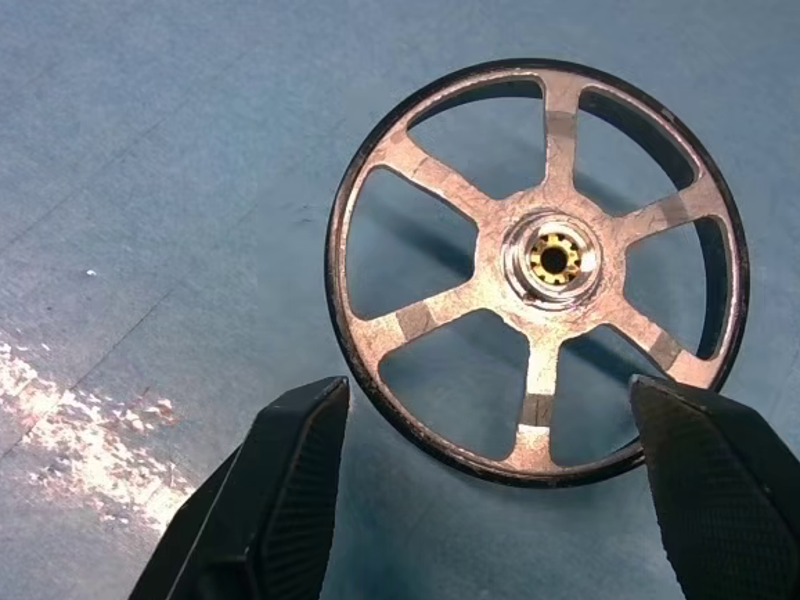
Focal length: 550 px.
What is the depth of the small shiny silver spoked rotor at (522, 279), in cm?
11.3
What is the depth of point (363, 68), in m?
0.173
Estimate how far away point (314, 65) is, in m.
0.170
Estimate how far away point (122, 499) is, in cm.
12.0
